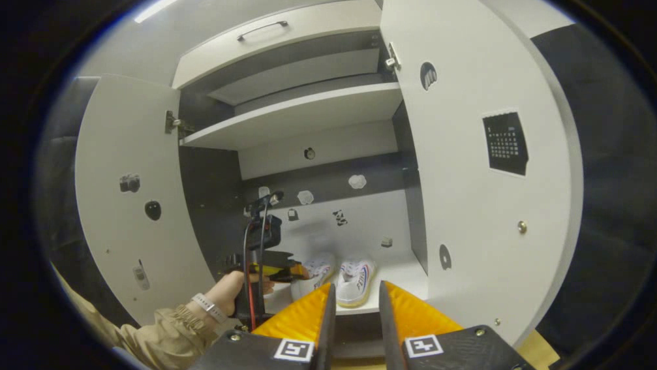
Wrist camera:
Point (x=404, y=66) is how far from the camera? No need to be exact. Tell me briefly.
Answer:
Estimated at 250mm.
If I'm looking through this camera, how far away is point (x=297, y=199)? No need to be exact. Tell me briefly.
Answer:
I'd estimate 643mm.
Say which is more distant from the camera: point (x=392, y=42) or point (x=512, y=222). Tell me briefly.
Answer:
The more distant is point (x=392, y=42).
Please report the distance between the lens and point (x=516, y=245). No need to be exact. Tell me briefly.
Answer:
Approximately 87mm.
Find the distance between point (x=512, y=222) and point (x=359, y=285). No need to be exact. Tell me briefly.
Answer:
Around 373mm, point to point.
